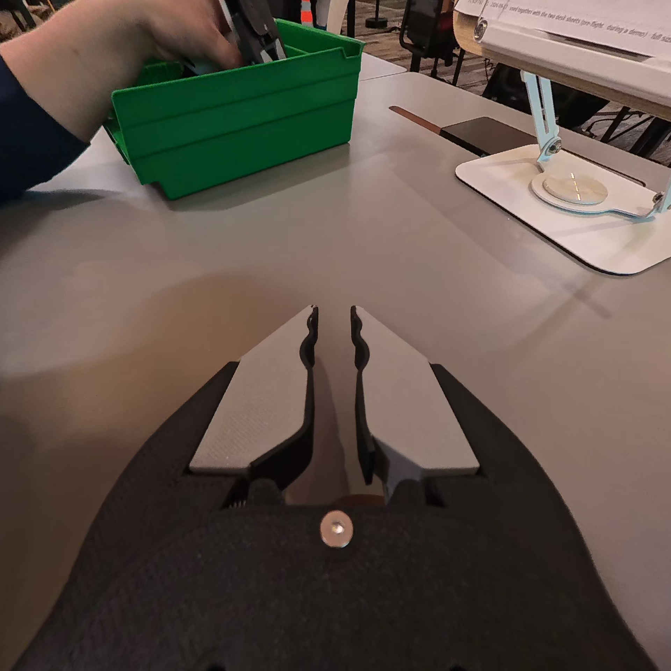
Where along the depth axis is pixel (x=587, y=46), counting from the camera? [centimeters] ~19.9 cm
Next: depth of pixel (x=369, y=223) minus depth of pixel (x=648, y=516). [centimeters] ~15.2 cm
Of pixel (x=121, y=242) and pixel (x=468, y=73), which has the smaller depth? pixel (x=121, y=242)
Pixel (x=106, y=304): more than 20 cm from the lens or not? yes
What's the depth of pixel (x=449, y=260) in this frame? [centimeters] ~26.3 cm
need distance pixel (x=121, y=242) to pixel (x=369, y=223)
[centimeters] ~25.4 cm
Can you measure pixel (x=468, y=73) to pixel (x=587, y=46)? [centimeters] ~393.8 cm
